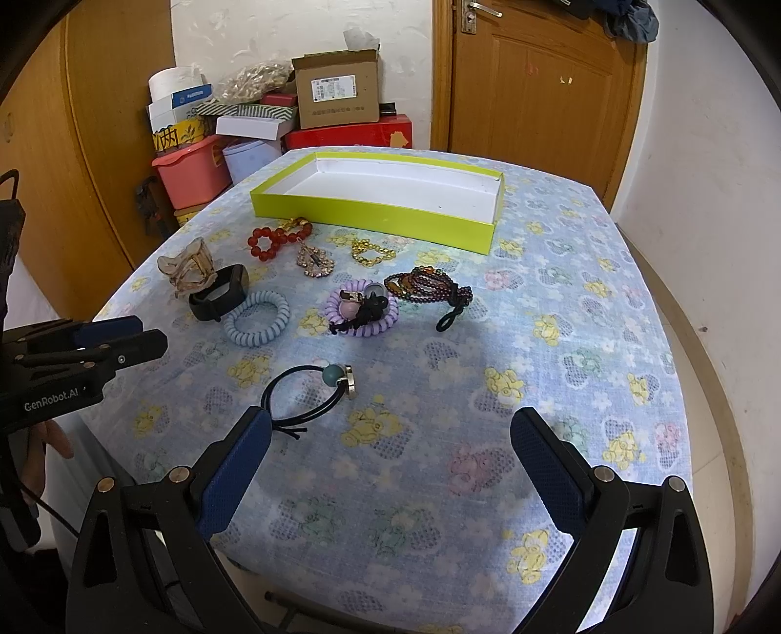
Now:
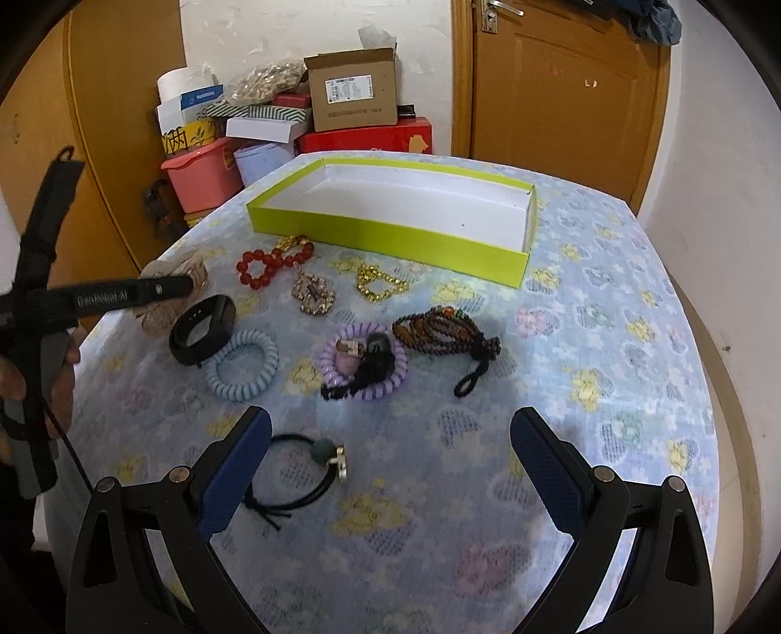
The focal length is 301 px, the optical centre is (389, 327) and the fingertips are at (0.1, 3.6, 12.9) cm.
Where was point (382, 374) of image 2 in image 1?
[378, 315]
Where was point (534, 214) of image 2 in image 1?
[501, 197]
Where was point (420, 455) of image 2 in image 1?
[411, 376]
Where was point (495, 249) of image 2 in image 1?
[467, 222]
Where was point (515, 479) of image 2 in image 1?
[491, 394]
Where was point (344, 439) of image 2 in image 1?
[350, 364]
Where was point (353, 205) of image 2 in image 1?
[344, 191]
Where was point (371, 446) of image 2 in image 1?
[370, 371]
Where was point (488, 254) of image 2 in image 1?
[462, 226]
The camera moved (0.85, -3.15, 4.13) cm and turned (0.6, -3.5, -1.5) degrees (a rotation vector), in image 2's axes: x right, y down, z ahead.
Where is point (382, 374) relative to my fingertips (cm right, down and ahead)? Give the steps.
Same point in image 1: (378, 315)
Lens distortion: small
With the camera's turn undone = (378, 315) rotated by (-0.6, 3.5, 1.5) degrees = (397, 318)
Shift in y = 318 - 374 = -56 px
Pixels from centre = 318 - 327 = -9 px
Depth = (focal length · move down - pixels from centre · move ahead) / shift = (301 · (-3.15) - (-9) · 4.13) / (-56) = (-948.15 - (-37.17)) / (-56) = -910.98 / (-56) = 16.3 cm
Right of the camera = (x - centre x) · depth / focal length = (382 - 389) · 16.3 / 301 = -0.4 cm
Down from the camera = (y - centre y) · depth / focal length = (374 - 327) · 16.3 / 301 = 2.5 cm
From the fingertips = (right, down, depth) - fingertips = (-0.4, 2.5, 16.3) - (0.1, 3.6, 12.9) = (-0.5, -1.1, 3.4) cm
Would the fingertips close on that exact spot? no
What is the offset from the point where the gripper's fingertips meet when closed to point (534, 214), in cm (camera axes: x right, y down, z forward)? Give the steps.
Same point in image 1: (501, 197)
Lens distortion: too large to triangulate
Depth by eye ≈ 24.4 cm
Right of the camera ≈ 13.5 cm
Down from the camera ≈ -10.5 cm
From the fingertips = (right, down, depth) - fingertips = (13.5, -10.5, 24.4) - (0.1, 3.6, 12.9) = (13.4, -14.1, 11.5) cm
Would the fingertips close on that exact spot? no
